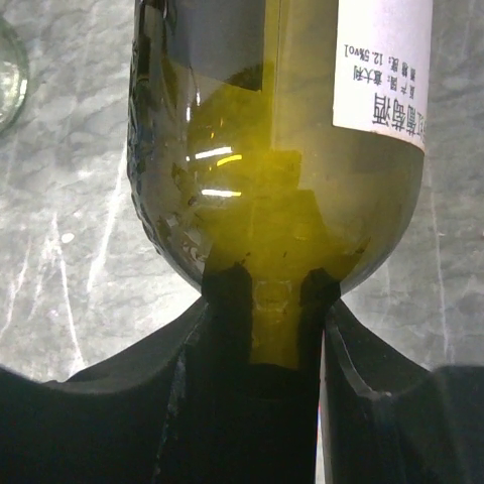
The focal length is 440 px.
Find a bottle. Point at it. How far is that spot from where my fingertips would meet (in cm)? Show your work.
Where the fingertips would meet: pixel (273, 295), depth ≈ 14.9 cm
Bottle: pixel (280, 83), depth ≈ 8.3 cm
Ahead = object depth − fingertip depth = 8.3 − 14.9 = -6.6 cm
Right of the fingertips ≈ 0.4 cm
Down from the fingertips ≈ -4.8 cm
Straight-line distance = √(ahead² + right² + down²) = √((-6.6)² + 0.4² + (-4.8)²) = 8.2 cm
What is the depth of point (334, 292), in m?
0.102
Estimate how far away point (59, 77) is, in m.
0.243
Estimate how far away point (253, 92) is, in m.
0.083
